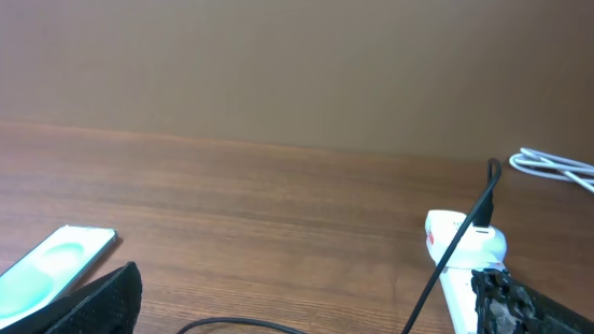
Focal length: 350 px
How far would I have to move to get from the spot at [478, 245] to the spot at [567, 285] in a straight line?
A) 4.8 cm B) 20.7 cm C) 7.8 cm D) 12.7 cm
D

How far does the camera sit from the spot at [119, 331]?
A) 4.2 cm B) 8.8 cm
B

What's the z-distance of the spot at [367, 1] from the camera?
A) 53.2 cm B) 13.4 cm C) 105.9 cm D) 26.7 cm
A

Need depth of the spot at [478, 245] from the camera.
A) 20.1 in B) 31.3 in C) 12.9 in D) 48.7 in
C

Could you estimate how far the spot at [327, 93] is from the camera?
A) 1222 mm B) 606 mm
B

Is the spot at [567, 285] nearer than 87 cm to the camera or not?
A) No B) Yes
B

